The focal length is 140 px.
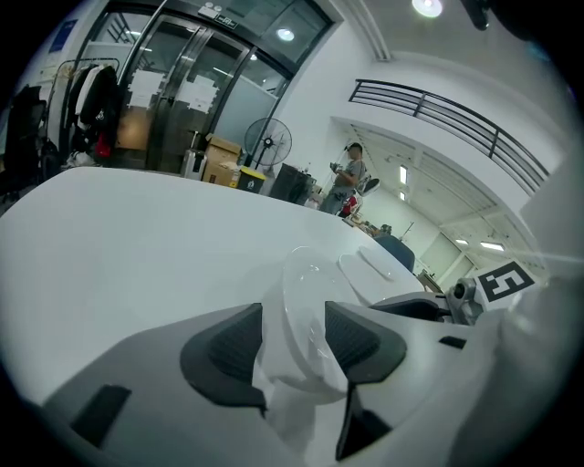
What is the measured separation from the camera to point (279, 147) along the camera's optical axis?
2.423 metres

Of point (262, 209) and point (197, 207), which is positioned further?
point (262, 209)

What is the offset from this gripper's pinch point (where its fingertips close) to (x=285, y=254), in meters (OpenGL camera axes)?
(-0.018, 0.023, -0.121)

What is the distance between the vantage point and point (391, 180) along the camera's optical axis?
14.837 feet

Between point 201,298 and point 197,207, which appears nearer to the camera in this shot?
point 201,298

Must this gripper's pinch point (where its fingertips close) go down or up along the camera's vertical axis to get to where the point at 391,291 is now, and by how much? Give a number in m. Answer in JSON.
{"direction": "down", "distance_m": 0.087}

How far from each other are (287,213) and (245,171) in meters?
1.791

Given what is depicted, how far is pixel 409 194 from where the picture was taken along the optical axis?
431.6 centimetres

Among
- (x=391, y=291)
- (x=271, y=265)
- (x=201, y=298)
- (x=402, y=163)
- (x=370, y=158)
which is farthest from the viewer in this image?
(x=370, y=158)

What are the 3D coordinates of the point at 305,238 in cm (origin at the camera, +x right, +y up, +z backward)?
(3.3, -0.6, -31.4)

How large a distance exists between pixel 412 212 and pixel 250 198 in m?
6.597

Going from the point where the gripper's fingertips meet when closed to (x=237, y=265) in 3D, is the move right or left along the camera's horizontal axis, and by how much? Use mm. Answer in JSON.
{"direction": "left", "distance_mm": 74}

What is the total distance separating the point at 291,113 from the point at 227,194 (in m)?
2.838

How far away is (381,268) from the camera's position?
1.242 ft

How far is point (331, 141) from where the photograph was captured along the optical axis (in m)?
3.049

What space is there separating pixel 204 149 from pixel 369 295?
2880 millimetres

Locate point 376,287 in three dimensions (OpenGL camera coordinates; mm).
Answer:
(188, -114, -265)

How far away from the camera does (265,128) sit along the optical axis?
2.258m

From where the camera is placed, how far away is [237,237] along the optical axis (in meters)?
0.206

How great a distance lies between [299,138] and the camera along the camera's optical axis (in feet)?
8.279

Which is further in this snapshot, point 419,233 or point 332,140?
point 419,233

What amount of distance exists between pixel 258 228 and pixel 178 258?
0.150 m

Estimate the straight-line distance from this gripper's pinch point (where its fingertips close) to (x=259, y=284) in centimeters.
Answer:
6.5

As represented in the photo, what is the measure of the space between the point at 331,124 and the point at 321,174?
1.328m

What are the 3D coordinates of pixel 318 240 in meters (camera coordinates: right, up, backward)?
(0.071, -0.011, -0.343)

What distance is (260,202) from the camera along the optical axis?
363 millimetres

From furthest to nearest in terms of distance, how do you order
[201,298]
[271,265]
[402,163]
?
[402,163] > [271,265] > [201,298]
